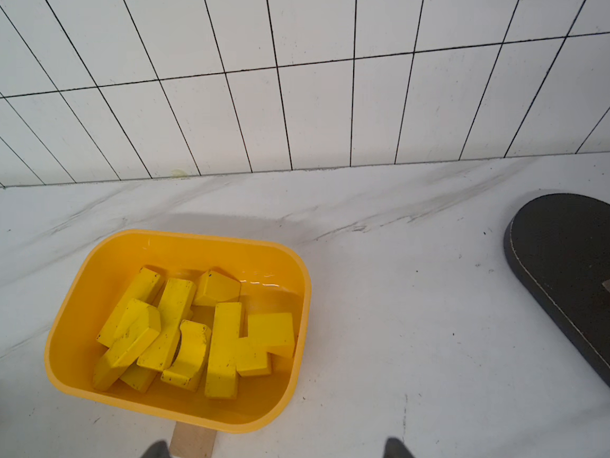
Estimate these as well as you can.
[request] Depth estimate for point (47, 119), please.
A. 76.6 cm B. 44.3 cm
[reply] B
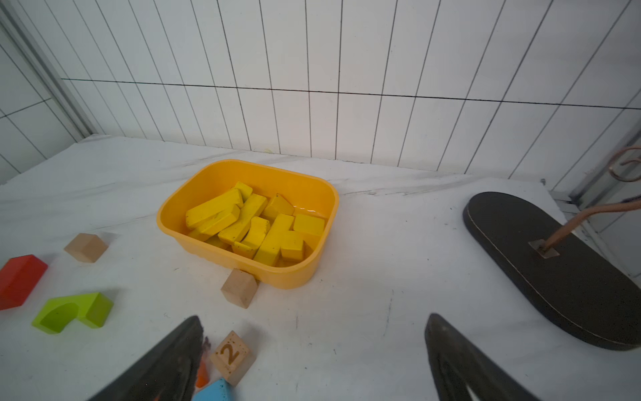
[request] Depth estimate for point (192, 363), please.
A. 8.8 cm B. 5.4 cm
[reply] A
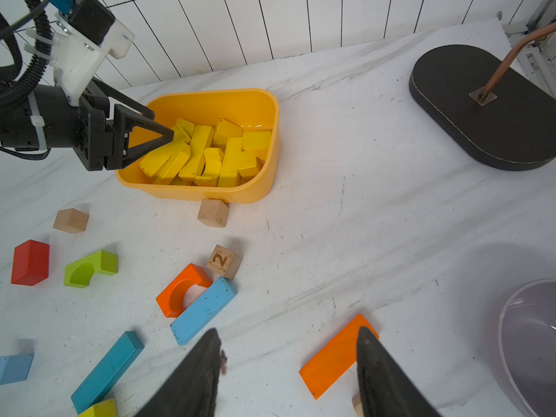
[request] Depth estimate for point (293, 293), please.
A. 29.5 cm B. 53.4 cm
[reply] A
